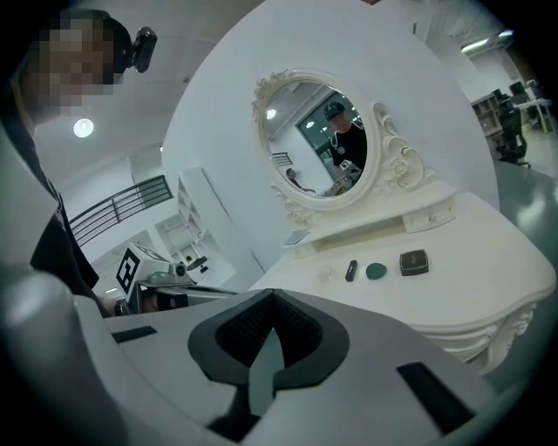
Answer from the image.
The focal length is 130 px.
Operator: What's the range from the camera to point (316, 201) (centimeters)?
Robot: approx. 60.3 cm
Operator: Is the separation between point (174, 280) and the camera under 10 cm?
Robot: no
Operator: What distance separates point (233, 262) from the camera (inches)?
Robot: approx. 46.6 in
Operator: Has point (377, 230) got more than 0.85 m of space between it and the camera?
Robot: no
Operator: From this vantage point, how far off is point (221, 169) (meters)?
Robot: approx. 1.030 m
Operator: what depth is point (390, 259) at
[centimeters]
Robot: approx. 29.7 cm
